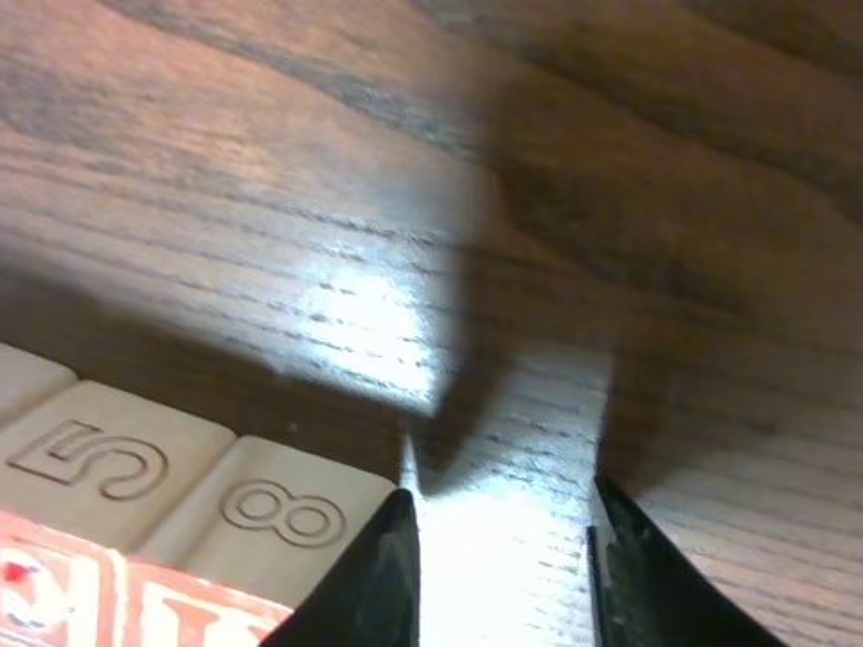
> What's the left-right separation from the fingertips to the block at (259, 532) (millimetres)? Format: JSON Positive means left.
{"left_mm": 33}
